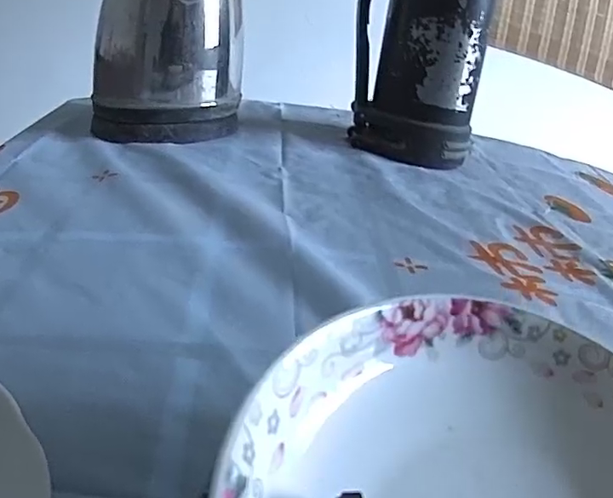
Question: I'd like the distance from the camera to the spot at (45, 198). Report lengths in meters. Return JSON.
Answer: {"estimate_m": 0.349}

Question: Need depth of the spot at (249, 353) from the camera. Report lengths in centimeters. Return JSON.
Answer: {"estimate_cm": 22.2}

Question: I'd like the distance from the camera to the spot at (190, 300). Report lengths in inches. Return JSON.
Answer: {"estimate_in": 9.9}

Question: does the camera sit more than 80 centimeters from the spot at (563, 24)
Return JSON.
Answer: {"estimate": true}

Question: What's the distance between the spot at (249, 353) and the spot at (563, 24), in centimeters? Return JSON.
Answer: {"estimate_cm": 196.0}

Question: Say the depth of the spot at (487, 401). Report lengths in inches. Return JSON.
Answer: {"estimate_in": 6.4}

